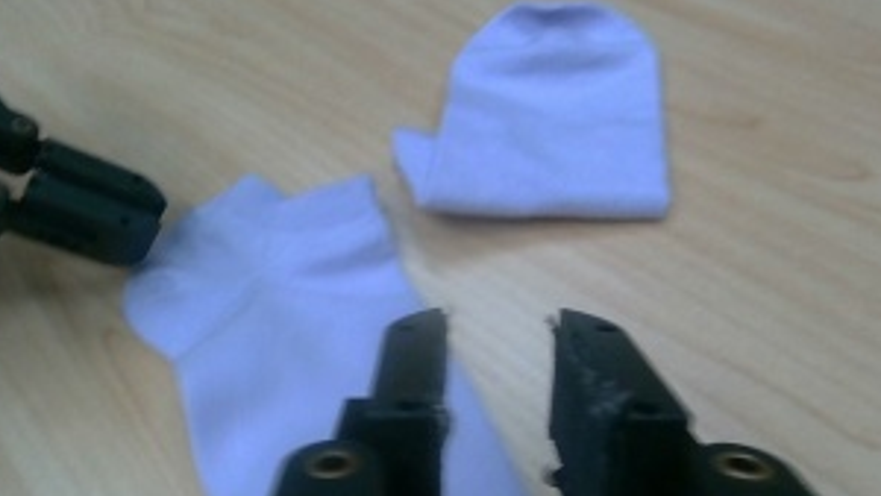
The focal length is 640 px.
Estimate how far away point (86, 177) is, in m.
0.207
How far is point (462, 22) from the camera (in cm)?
29.8
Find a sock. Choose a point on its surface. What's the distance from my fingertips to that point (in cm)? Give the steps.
Where the fingertips would meet: at (487, 374), depth ≈ 11.2 cm
Sock: at (547, 145), depth ≈ 23.9 cm
Ahead = object depth - fingertip depth = 23.9 - 11.2 = 12.7 cm
Right of the fingertips ≈ 3.3 cm
Down from the fingertips ≈ -7.8 cm
Total distance = √(ahead² + right² + down²) = √(12.7² + 3.3² + (-7.8)²) = 15.3 cm
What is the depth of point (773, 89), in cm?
25.0
